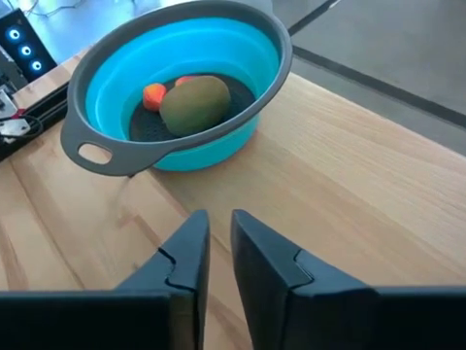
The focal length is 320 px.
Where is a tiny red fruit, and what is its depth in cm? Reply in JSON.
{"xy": [153, 94], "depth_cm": 34.1}
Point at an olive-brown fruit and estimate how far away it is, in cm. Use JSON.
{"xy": [196, 102], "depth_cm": 28.9}
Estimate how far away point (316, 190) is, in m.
0.269
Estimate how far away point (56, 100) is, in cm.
65.8
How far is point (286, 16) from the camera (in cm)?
220.8
